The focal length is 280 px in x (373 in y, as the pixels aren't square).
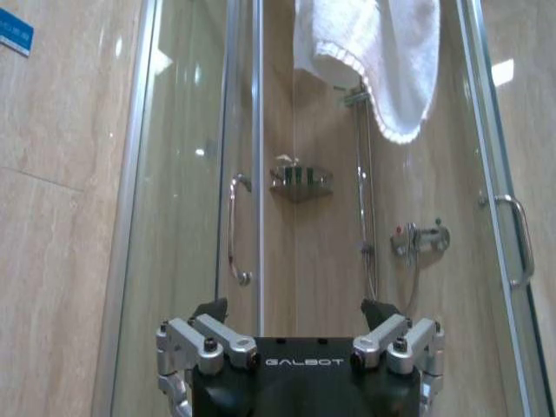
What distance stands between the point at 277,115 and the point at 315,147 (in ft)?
0.718

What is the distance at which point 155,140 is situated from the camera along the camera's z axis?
0.770 meters

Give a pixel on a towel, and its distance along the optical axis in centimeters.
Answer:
(366, 53), 42.9 centimeters

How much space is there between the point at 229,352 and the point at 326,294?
1.120 meters

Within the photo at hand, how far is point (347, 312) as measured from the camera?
1.137 metres

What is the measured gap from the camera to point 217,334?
137 millimetres

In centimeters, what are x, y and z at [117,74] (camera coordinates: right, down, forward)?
(-45.6, -29.2, 78.2)

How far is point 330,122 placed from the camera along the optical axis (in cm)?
135.8

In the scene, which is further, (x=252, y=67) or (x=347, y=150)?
(x=347, y=150)

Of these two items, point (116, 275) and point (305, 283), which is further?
point (305, 283)

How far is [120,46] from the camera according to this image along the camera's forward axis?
80.5 centimetres

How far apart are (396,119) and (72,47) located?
782 mm

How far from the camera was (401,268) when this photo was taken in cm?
105.0

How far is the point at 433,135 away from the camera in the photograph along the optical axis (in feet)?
3.580

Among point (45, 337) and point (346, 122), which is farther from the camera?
point (346, 122)

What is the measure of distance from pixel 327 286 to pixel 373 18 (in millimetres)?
896

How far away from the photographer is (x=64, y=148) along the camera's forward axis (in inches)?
25.94

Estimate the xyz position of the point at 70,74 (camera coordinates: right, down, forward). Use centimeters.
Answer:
(-52.0, -25.9, 69.5)
